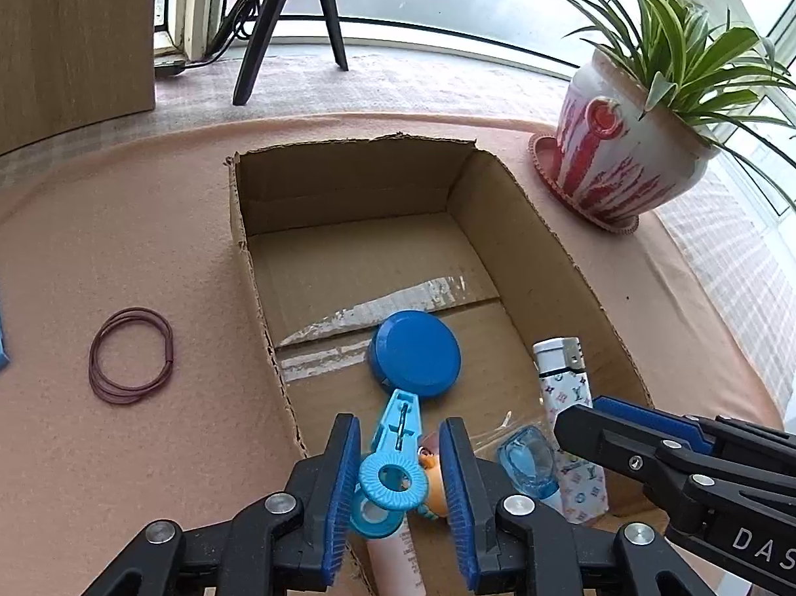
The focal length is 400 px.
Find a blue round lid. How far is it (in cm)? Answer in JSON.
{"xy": [416, 351], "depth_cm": 21.0}
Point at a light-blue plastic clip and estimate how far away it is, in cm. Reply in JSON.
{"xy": [393, 463], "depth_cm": 9.8}
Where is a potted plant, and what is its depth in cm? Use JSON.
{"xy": [626, 162], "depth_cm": 28.5}
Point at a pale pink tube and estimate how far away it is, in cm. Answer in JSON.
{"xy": [393, 568], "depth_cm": 14.5}
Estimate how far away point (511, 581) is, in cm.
6.3
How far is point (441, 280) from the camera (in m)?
0.254
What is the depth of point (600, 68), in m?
0.268
